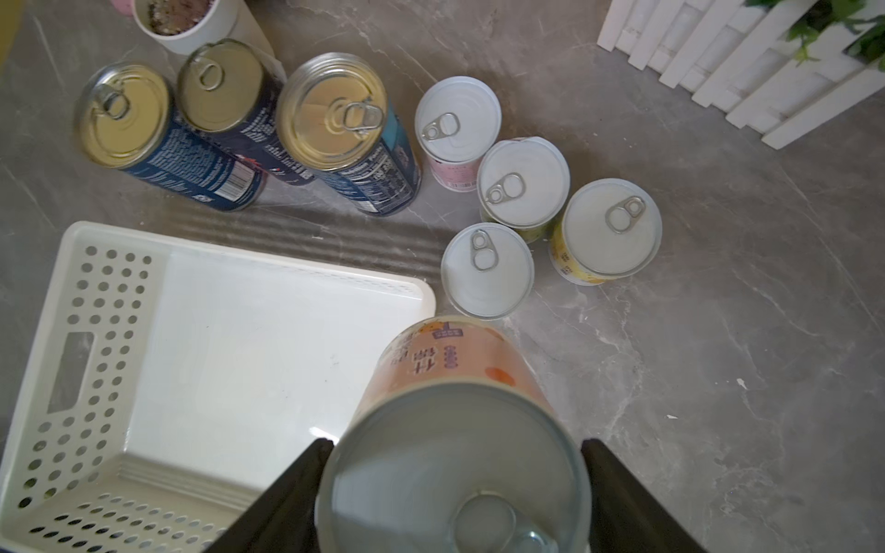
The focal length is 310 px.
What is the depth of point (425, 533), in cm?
7.3
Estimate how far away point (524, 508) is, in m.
0.073
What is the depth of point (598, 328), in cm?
30.0
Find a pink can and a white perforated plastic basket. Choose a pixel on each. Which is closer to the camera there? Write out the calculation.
Pink can: at (459, 108), depth ≈ 27.3 cm
White perforated plastic basket: at (204, 352), depth ≈ 33.7 cm
Compare the depths: 27.3 < 33.7
Answer: pink can
